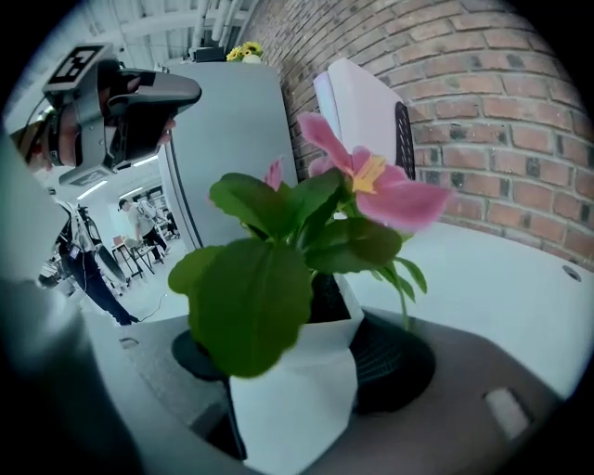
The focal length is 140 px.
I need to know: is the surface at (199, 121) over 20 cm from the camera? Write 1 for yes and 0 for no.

1

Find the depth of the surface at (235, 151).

48 cm

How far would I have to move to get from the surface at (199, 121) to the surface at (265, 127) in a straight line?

27 cm

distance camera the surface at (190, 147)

38 cm

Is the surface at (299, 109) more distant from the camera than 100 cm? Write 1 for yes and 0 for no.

0

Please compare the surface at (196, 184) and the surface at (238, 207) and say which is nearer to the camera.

the surface at (238, 207)

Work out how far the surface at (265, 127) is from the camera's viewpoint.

52 cm

